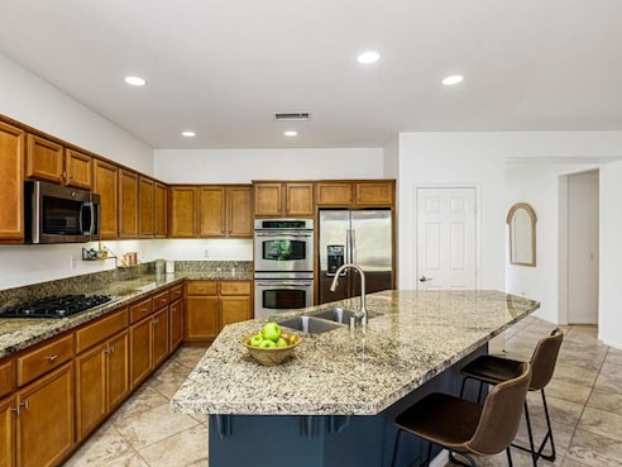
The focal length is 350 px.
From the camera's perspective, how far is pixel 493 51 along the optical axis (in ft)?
8.44

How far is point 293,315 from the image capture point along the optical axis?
233cm

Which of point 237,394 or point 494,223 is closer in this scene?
point 237,394

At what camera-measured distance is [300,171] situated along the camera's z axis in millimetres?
5218

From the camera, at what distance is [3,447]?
1615 mm

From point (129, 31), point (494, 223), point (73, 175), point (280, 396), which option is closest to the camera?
point (280, 396)

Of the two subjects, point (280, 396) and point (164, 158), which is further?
point (164, 158)

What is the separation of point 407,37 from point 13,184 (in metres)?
2.63

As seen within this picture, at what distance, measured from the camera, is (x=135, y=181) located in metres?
3.79

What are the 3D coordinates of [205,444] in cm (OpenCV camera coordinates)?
(-77, 153, 249)

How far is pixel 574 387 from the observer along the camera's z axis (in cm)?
368

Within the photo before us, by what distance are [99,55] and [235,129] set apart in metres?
1.93

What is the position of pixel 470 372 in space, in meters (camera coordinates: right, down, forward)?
(1.00, 0.88, 2.32)

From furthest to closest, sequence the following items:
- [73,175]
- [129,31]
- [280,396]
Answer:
[73,175] → [129,31] → [280,396]

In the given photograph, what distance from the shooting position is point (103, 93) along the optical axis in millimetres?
3015

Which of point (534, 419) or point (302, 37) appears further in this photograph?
point (534, 419)

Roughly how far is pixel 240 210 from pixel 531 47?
11.7 feet

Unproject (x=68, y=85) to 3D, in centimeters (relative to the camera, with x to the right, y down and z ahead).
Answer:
(-204, -124, 283)

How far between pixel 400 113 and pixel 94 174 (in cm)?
302

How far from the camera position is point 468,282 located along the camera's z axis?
4.56 metres

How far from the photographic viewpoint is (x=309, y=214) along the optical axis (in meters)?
4.64

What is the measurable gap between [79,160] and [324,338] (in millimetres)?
2403

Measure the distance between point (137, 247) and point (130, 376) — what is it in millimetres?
1969
